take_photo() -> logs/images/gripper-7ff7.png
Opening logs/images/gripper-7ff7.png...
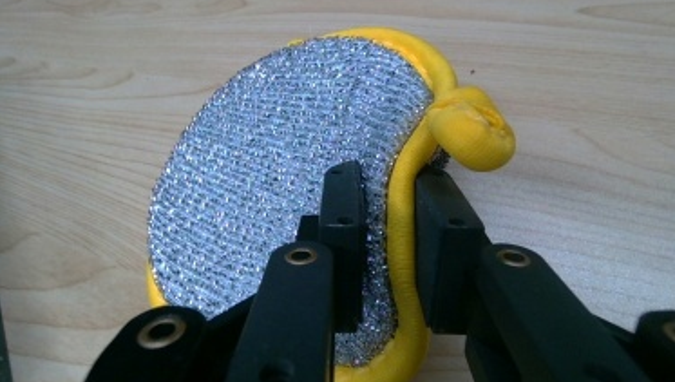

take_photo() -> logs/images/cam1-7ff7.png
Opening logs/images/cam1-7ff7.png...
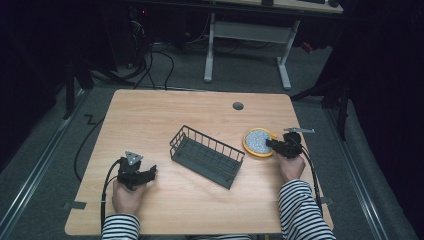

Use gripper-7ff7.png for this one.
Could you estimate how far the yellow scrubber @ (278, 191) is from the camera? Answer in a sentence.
The camera is 11.0 centimetres from the yellow scrubber @ (278, 191).
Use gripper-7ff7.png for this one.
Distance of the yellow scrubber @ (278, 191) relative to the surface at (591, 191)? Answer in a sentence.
My estimate is 9.7 centimetres.
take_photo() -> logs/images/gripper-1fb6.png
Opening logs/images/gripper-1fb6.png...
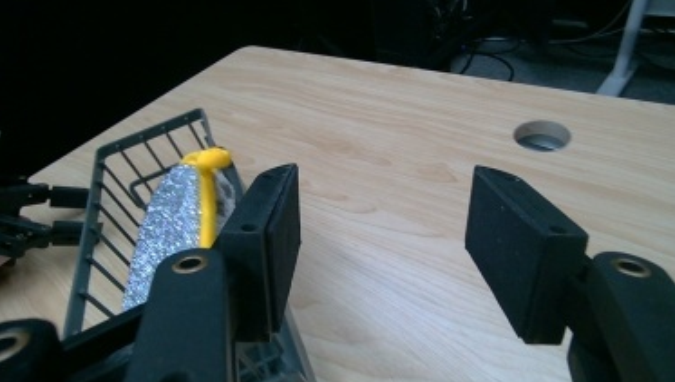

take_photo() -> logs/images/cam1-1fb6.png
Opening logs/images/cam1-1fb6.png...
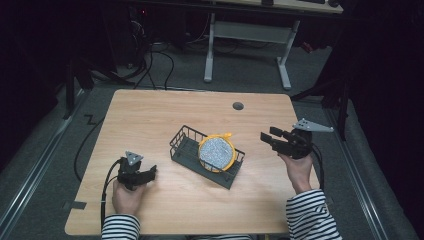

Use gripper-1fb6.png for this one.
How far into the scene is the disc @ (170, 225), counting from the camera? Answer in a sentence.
Its depth is about 20.4 centimetres.
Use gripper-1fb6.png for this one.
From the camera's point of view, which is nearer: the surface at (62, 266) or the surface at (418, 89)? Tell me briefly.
The surface at (62, 266), it seems.
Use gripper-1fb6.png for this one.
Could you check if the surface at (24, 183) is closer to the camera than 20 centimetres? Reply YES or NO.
NO
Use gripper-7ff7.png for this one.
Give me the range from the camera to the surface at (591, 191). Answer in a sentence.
Its depth is about 12.1 centimetres.
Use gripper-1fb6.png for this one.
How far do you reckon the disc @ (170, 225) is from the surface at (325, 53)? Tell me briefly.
About 151.2 centimetres, straight-line.
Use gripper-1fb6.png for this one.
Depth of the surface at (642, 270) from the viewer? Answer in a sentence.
The depth is 6.3 centimetres.
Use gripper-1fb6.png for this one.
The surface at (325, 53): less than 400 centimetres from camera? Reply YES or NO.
YES
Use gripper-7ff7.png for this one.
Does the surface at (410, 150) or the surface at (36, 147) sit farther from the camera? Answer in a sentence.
My answer is the surface at (36, 147).
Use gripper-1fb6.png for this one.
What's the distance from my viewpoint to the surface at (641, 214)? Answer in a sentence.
The surface at (641, 214) sits about 27.7 centimetres away.
